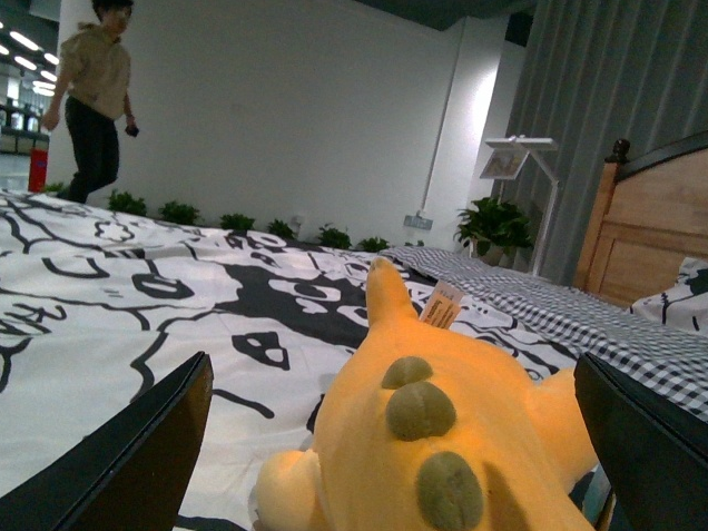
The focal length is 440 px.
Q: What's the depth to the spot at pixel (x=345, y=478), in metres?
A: 0.169 m
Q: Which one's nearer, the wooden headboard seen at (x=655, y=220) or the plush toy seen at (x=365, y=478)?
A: The plush toy
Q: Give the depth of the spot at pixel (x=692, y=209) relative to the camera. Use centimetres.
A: 147.3 cm
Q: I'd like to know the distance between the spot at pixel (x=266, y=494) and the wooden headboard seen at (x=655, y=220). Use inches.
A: 71.3 in
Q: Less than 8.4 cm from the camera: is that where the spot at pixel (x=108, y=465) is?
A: Yes
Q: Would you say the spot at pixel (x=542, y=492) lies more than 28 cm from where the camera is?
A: No
